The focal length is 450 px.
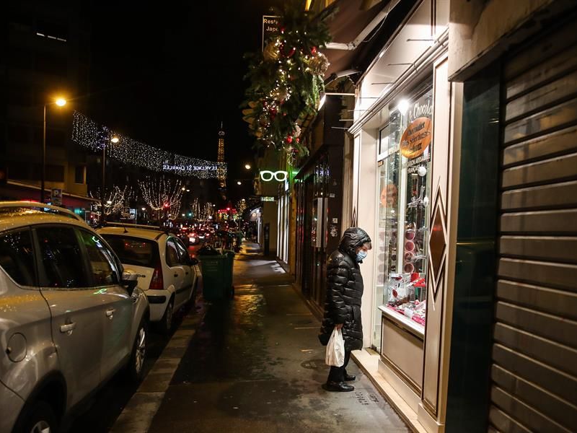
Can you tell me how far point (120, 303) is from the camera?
15.5ft

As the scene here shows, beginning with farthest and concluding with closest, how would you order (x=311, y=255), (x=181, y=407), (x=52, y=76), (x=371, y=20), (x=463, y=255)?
1. (x=52, y=76)
2. (x=311, y=255)
3. (x=371, y=20)
4. (x=181, y=407)
5. (x=463, y=255)

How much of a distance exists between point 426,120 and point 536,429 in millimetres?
3242

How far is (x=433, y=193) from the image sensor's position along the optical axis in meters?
4.17

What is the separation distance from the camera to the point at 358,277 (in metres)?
5.27

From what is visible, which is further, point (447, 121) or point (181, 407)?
point (181, 407)

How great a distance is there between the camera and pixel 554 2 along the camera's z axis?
2.51 meters

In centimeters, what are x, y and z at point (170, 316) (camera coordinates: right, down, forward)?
(-213, 181, 820)

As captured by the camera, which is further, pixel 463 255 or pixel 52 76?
pixel 52 76

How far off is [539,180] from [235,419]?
3561 mm

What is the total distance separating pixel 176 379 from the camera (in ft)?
18.8

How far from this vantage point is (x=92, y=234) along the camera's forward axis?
4679 millimetres

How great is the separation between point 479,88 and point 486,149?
1.65ft

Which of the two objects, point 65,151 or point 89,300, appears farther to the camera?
point 65,151

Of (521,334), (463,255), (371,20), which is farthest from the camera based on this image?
(371,20)

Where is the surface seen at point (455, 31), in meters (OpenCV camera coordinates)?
(1.38, -1.53, 3.69)

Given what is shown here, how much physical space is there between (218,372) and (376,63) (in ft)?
15.4

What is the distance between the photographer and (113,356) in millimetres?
4524

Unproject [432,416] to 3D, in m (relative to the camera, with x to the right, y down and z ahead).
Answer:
(1.28, 1.78, 3.99)

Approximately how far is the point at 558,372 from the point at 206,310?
8.57 m

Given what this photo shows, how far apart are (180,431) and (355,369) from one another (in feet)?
8.93

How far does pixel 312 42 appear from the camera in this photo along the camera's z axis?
17.3 feet

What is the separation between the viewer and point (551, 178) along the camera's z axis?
8.89 feet
